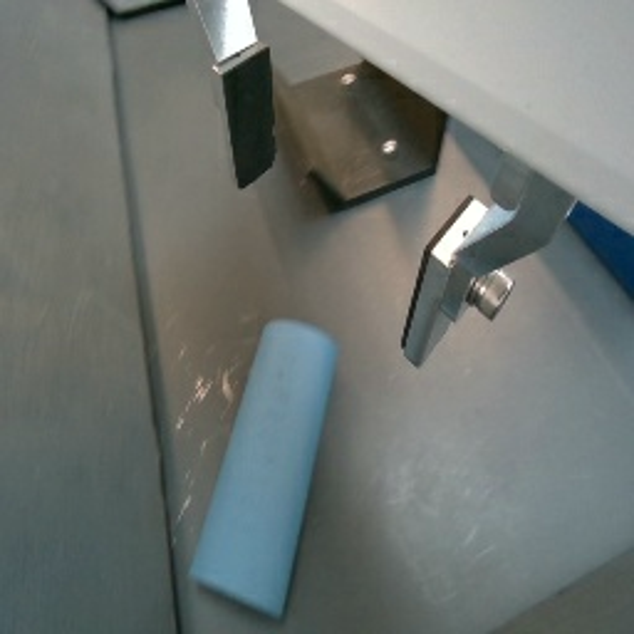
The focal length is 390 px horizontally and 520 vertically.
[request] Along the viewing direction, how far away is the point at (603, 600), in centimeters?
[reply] 15.8 centimeters
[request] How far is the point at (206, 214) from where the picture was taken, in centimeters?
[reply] 28.4 centimeters
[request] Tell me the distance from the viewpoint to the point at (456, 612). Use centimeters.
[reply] 17.1 centimeters
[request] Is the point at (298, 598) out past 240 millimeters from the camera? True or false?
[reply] false
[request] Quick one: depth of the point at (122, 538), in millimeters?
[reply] 165 millimeters
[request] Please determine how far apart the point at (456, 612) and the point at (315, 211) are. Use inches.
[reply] 7.9 inches
